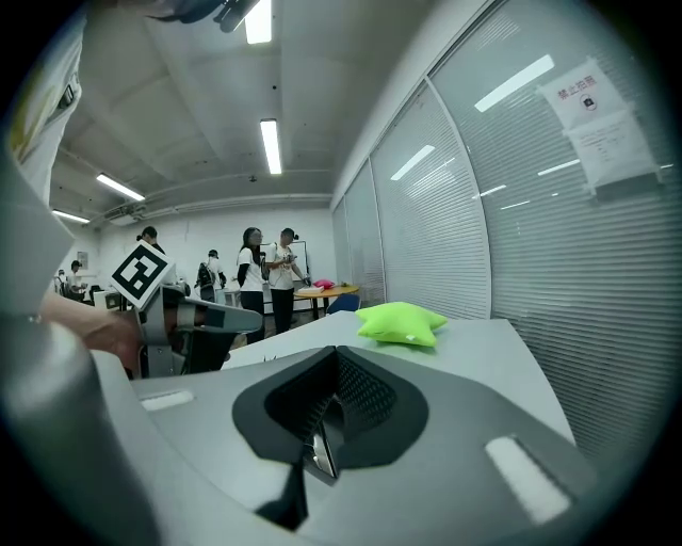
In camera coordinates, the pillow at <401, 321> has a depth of 52.3cm.
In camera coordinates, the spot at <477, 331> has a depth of 50.7cm.
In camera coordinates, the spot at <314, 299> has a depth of 229.4cm.
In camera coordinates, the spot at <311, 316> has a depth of 318.4cm.
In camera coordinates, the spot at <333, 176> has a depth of 301.6cm.
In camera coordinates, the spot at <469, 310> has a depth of 73.2cm.
